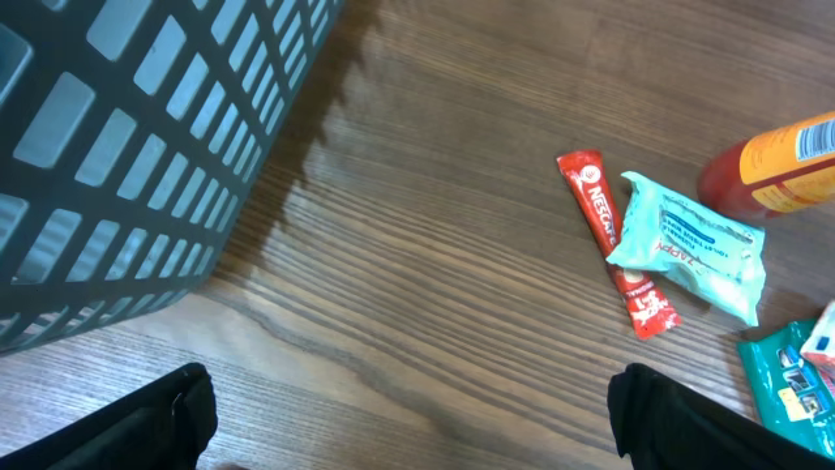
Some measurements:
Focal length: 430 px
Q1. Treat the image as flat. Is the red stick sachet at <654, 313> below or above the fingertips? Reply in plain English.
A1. The red stick sachet at <654, 313> appears above the fingertips in the image.

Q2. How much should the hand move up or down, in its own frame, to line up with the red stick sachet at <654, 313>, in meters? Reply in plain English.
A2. The up/down move of the end effector in its own frame that lines it up with the red stick sachet at <654, 313> is 0.12m down.

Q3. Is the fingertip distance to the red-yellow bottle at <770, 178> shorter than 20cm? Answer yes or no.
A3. No

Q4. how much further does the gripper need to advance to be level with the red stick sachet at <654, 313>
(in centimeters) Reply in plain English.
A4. The remaining forward travel before the fingers are even with the red stick sachet at <654, 313> is 19cm.

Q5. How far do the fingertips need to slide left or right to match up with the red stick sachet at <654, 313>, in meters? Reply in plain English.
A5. Seen from the wrist camera, the red stick sachet at <654, 313> is offset from the fingertips by 0.18m right.

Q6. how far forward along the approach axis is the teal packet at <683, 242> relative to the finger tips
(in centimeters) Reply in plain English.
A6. Moving straight along its axis, the tool tip reaches the level of the teal packet at <683, 242> after 20cm.

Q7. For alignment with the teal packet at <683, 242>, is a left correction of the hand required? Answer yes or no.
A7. No

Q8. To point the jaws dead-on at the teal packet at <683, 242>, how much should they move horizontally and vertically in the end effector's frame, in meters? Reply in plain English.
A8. In gripper coordinates, pointing the fingers straight at the teal packet at <683, 242> calls for a shift of 0.19m right and 0.07m down.

